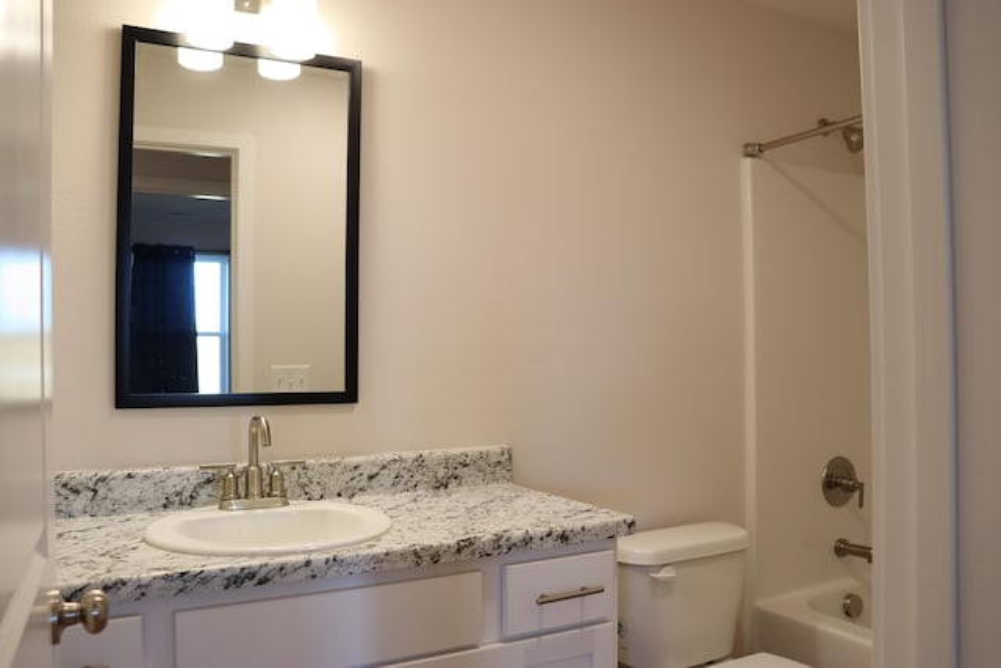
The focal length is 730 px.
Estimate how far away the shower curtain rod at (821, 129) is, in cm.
242.2
